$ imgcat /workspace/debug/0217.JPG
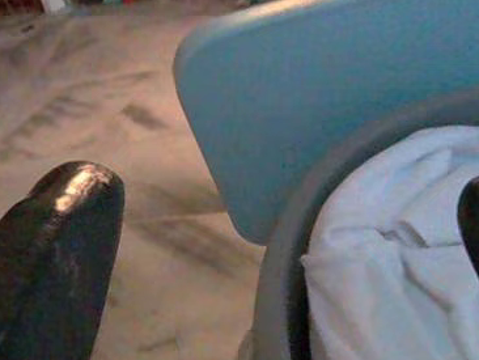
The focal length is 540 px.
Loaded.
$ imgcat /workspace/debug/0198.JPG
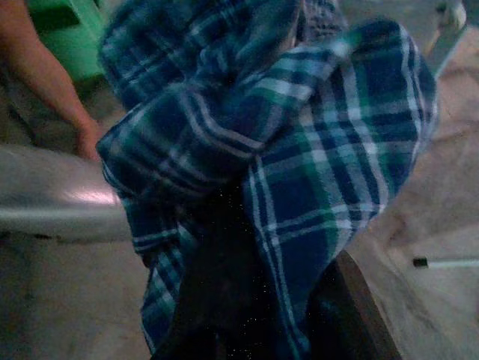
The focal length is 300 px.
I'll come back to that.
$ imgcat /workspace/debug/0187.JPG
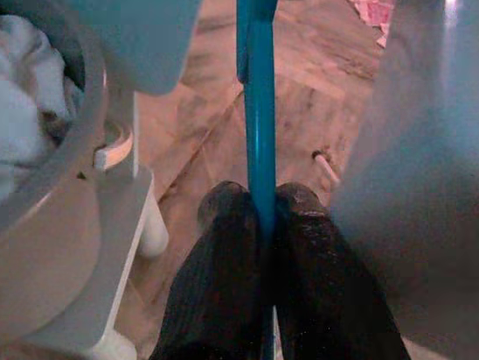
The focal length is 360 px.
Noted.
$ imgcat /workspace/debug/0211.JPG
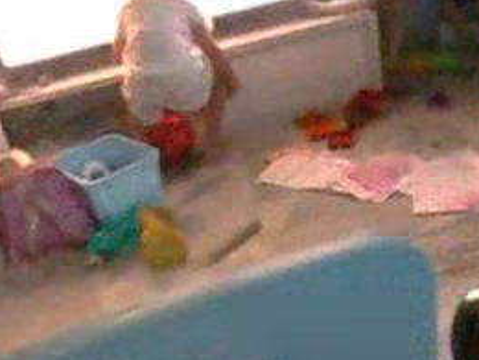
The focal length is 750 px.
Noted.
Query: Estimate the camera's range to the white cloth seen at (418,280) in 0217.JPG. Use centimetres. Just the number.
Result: 22.8
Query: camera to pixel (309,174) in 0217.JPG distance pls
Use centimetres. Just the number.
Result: 30.0
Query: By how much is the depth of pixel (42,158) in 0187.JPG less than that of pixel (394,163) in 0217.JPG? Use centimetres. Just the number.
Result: 6.6
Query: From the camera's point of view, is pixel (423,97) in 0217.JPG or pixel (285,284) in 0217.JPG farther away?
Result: pixel (423,97) in 0217.JPG
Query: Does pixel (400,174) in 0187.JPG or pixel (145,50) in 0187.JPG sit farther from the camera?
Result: pixel (145,50) in 0187.JPG
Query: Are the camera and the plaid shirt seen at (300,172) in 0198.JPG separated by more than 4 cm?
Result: yes
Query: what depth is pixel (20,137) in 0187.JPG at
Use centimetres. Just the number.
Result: 21.8
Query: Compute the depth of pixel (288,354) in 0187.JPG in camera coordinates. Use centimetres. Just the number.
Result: 6.9
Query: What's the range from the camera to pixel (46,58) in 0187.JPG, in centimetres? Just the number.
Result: 27.3
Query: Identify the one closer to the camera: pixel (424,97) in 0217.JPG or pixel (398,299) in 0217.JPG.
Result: pixel (398,299) in 0217.JPG
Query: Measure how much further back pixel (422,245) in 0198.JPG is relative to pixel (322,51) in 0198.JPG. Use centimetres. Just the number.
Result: 76.7
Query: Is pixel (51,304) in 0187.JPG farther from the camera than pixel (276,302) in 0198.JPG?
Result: yes
